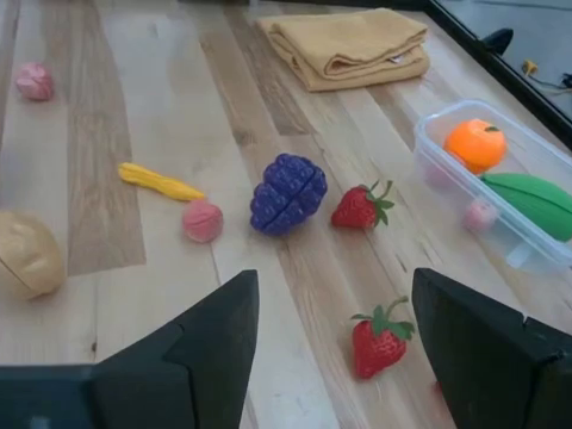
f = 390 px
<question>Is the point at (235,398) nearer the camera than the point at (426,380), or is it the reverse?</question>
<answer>The point at (235,398).</answer>
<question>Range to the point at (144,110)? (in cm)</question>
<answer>35.6 centimetres.</answer>
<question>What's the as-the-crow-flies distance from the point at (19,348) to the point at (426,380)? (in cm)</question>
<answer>23.8 centimetres.</answer>
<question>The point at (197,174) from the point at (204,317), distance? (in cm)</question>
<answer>25.4 centimetres.</answer>
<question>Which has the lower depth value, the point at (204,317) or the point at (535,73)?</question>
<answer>The point at (204,317).</answer>
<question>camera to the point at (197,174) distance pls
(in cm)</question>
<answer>31.8 centimetres.</answer>
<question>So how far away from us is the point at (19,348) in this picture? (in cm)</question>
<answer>21.3 centimetres.</answer>
